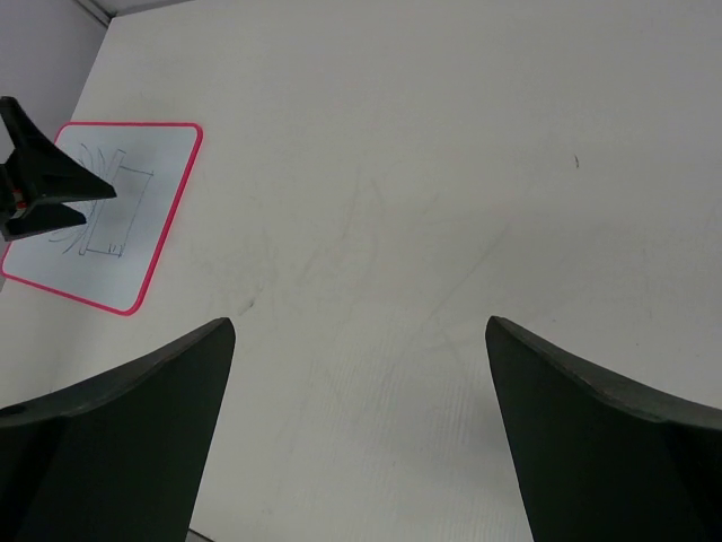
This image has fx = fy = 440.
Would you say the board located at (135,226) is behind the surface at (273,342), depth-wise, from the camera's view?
Yes.

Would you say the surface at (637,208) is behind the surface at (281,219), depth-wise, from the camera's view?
No.

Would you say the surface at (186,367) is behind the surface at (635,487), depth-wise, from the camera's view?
Yes.

